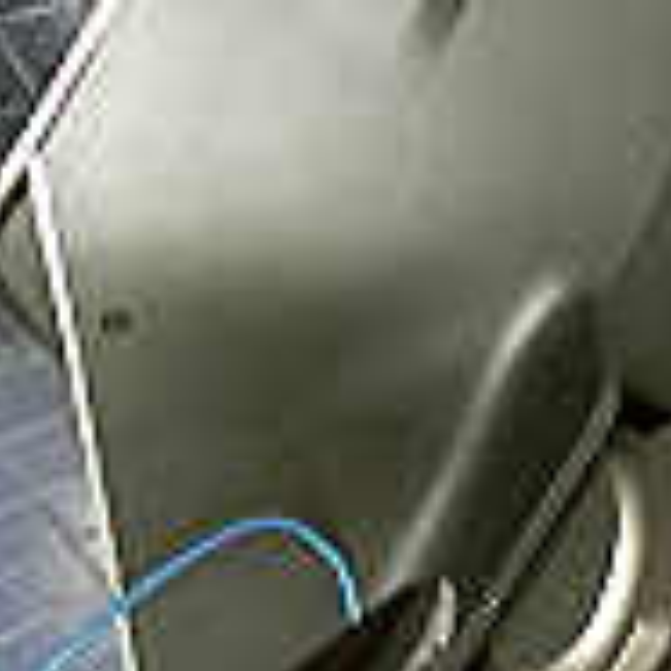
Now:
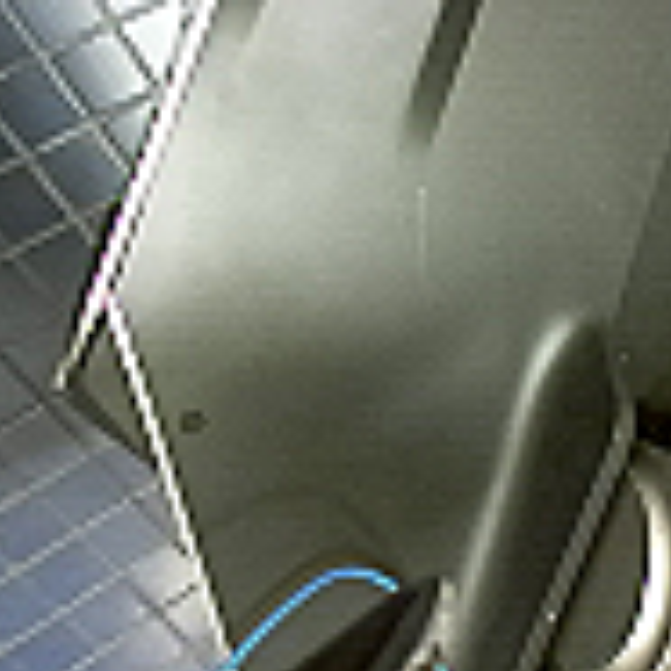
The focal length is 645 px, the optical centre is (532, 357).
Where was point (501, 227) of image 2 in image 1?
[503, 164]
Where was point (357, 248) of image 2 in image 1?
[336, 157]
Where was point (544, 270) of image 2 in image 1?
[544, 221]
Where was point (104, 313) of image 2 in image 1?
[24, 180]
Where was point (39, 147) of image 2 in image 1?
[8, 16]
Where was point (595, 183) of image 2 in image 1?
[613, 136]
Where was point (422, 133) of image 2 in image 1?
[430, 40]
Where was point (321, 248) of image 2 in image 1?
[294, 150]
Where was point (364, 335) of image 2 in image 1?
[330, 258]
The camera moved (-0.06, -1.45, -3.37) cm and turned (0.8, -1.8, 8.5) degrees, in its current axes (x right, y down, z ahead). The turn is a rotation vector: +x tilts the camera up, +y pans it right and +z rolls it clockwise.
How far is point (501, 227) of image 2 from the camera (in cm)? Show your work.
Match in image 1: (503, 164)
Lens distortion: small
With the camera's turn undone = (503, 164) rotated by (-0.8, 1.8, -8.5) degrees = (496, 179)
Disparity in y = 179 - 227 = -48 px
Pixels from centre = 179 - 357 = -178 px
Depth = (focal length * move down - pixels from centre * move ahead) / disparity = (645 * (-1.45) - (-178) * (-3.37)) / (-48) = (-935.25 - 599.86) / (-48) = -1535.11 / (-48) = 32.0 cm
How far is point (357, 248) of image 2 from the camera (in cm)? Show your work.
Match in image 1: (336, 157)
Lens distortion: small
With the camera's turn undone = (336, 157) rotated by (-0.8, 1.8, -8.5) degrees = (332, 198)
Disparity in y = 198 - 248 = -50 px
Pixels from centre = 198 - 357 = -159 px
Depth = (focal length * move down - pixels from centre * move ahead) / disparity = (645 * (-1.45) - (-159) * (-3.37)) / (-50) = (-935.25 - 535.83) / (-50) = -1471.08 / (-50) = 29.4 cm
